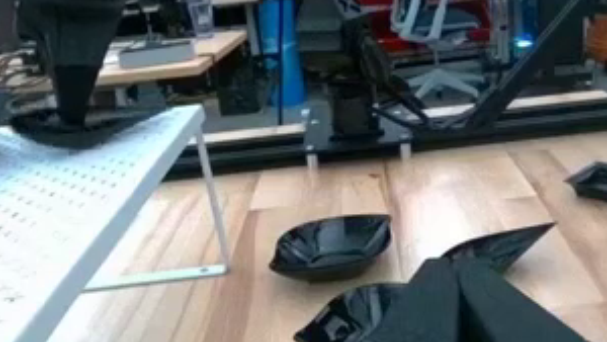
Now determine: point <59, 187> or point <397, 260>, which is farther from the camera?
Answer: point <397, 260>
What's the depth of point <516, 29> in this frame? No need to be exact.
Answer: 408 cm
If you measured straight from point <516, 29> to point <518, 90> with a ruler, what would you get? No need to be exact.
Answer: 362 cm
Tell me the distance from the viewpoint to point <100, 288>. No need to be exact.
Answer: 55 cm
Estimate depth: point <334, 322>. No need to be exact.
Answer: 39 cm
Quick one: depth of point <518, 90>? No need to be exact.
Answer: 74 cm
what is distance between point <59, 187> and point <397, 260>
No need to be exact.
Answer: 26 cm
